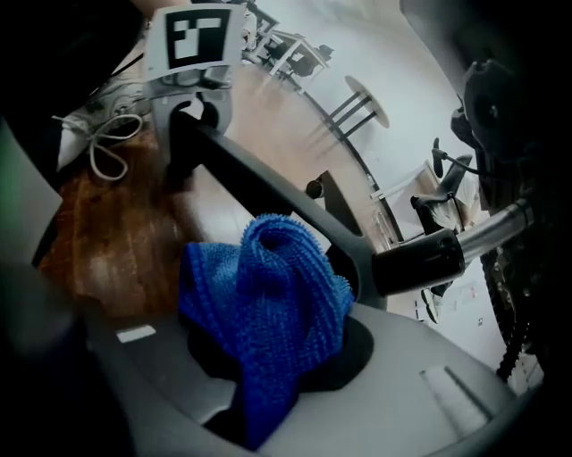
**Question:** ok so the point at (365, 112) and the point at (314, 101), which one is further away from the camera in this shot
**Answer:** the point at (314, 101)

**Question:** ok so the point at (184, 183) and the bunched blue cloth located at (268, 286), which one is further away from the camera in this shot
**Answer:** the point at (184, 183)

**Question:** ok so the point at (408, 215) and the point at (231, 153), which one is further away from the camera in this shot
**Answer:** the point at (408, 215)

